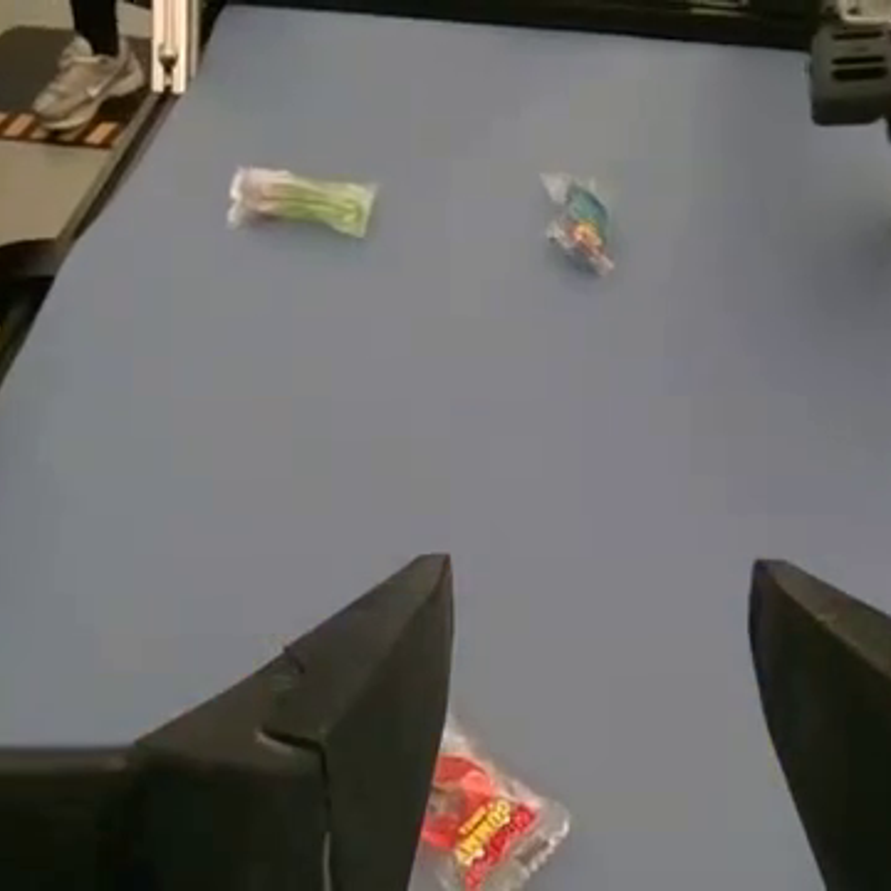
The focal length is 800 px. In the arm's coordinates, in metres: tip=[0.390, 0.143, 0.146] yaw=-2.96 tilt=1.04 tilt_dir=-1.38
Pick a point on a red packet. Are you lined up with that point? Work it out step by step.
Red packet: pixel (493, 830)
Where the gripper would land, going straight down: (576, 852)
Error right in the image: about -0.023 m
Error up in the image: about 0.003 m
Image right, in the arm's axes = (cos(yaw), sin(yaw)) = (cos(-2.96), sin(-2.96)) = (-0.984, -0.181)
Image up, in the arm's axes = (-sin(yaw), cos(yaw)) = (0.181, -0.984)
Move = error right * image right + error up * image up = -0.023 * (-0.984, -0.181) + 0.003 * (0.181, -0.984) = (0.023, 0.001) m
New position = tip + move = (0.390, 0.143) + (0.023, 0.001) = (0.413, 0.144) m
Length of the move = sqrt(0.023^2 + 0.001^2) = 0.023 m
Lined up (within 0.02 m)? 0.023 >= 0.02, so no
